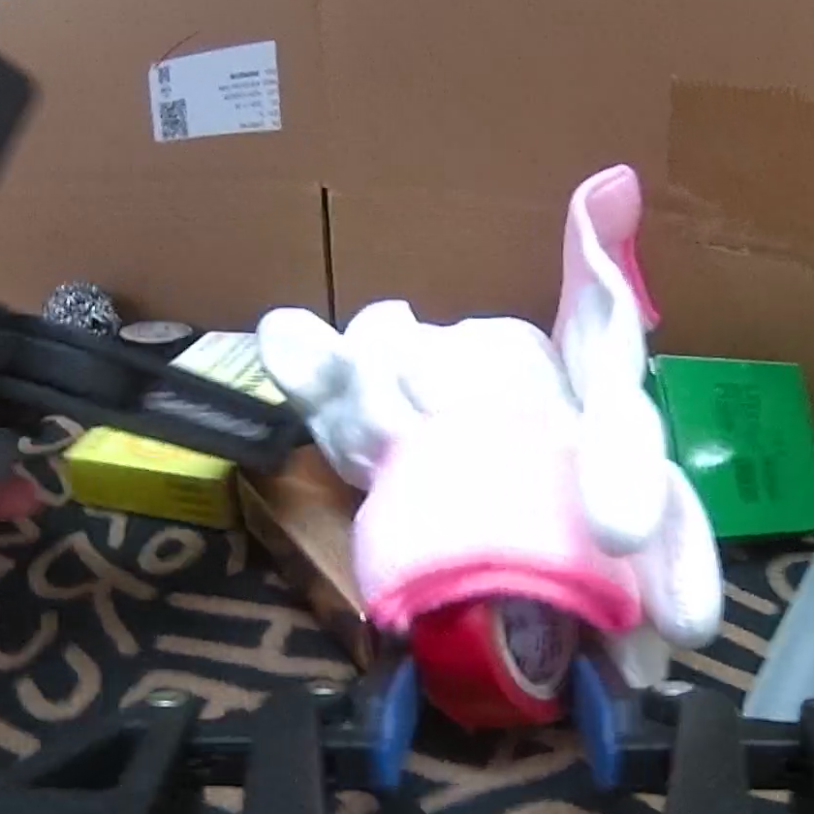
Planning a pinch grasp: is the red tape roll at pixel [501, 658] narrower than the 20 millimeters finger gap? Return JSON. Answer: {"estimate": false}
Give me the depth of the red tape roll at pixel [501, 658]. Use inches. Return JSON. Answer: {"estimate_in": 5.2}
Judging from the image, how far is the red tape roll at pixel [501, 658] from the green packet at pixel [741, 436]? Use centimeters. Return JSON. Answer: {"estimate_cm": 13.2}
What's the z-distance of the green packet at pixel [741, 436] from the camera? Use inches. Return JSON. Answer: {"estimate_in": 8.9}
